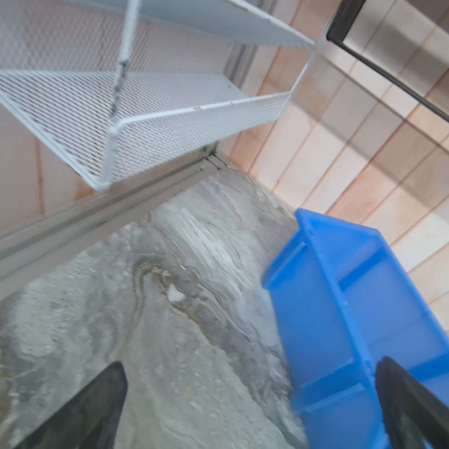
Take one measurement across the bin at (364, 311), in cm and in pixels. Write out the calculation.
Real size ≈ 17.8 cm
Edge pixels: (283, 349), (425, 302)
Apparent size = √((425 - 283)² + (349 - 302)²) = 150 px
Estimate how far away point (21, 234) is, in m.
0.29
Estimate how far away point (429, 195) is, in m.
0.45
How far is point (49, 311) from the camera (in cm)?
22.0
